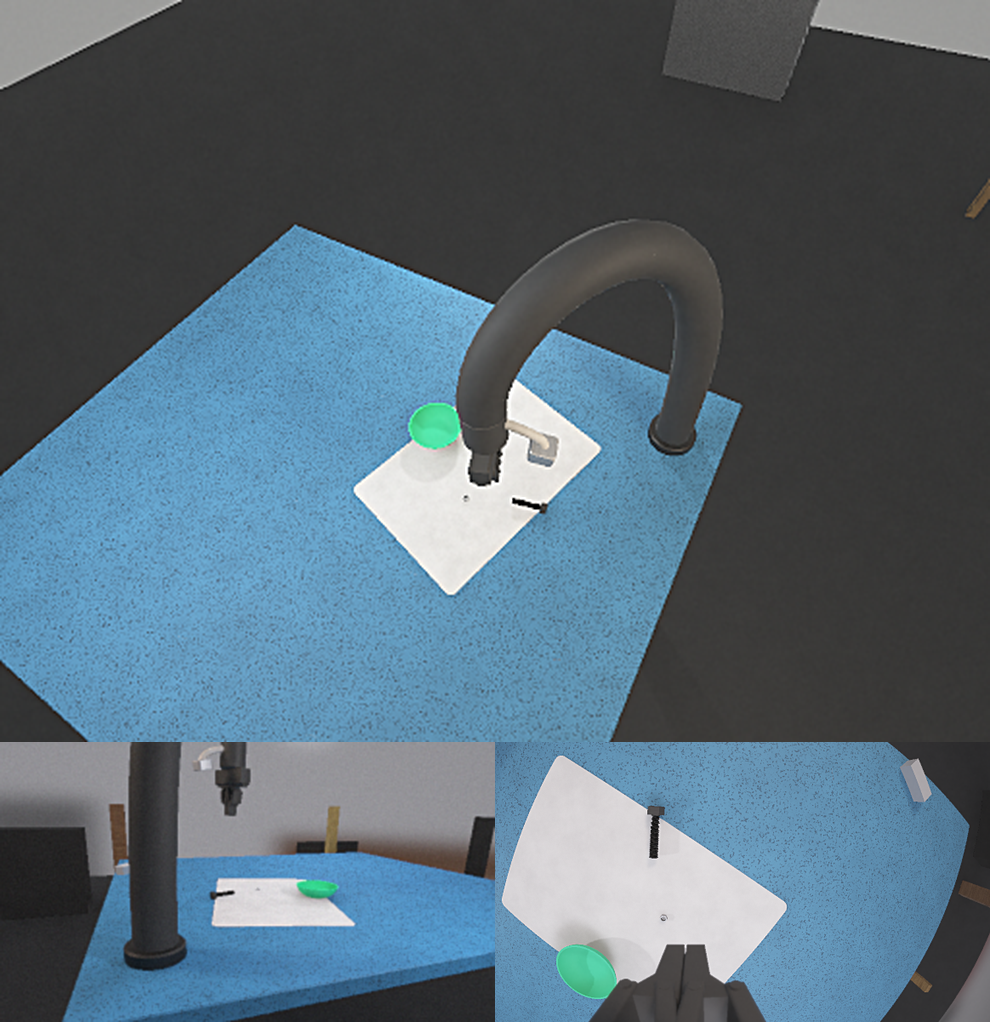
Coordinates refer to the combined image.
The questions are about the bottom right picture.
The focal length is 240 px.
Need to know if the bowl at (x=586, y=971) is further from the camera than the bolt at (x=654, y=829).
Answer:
yes
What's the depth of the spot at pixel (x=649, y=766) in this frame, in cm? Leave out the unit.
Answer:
25.3
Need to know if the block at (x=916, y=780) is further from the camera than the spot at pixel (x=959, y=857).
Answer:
no
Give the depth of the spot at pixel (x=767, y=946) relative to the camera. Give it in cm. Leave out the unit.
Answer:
35.2
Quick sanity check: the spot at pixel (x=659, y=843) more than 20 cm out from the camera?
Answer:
yes
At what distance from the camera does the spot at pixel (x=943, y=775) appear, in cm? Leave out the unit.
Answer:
133.0
